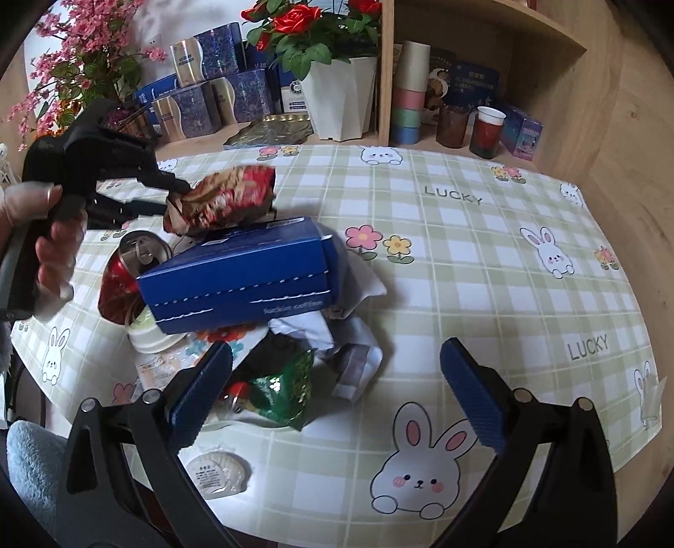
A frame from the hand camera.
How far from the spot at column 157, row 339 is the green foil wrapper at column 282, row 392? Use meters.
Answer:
Roughly 0.100 meters.
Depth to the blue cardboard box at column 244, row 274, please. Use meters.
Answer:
Around 0.126 meters.
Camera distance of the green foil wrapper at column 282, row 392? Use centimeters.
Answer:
15.0 centimeters, roughly.
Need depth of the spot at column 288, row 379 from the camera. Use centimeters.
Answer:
It's 15.2 centimeters away.
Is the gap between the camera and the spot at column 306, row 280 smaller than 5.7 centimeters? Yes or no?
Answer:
no
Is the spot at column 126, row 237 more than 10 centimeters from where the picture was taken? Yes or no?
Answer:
yes
